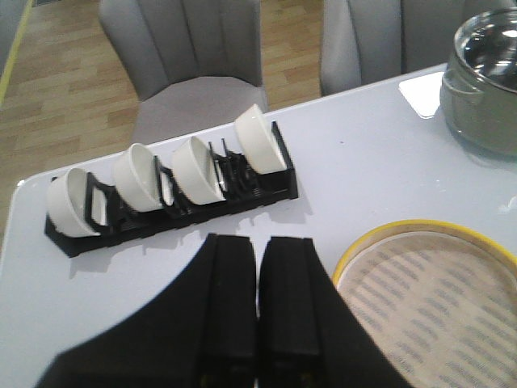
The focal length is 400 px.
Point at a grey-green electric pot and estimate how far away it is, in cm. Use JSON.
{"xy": [478, 93], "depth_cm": 60.7}
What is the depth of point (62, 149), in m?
2.158
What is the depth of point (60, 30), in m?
3.081
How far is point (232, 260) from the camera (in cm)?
10.0
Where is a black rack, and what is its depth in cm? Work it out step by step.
Pixel: (246, 189)
Opposite edges: (158, 158), (177, 228)
Size in the image = √((177 - 158)² + (228 - 158)²) = 73 px
Physical size ≈ 12.9 cm
Distance = focal length · physical size / size in the image = 400 · 12.9 / 73 = 70.7 cm
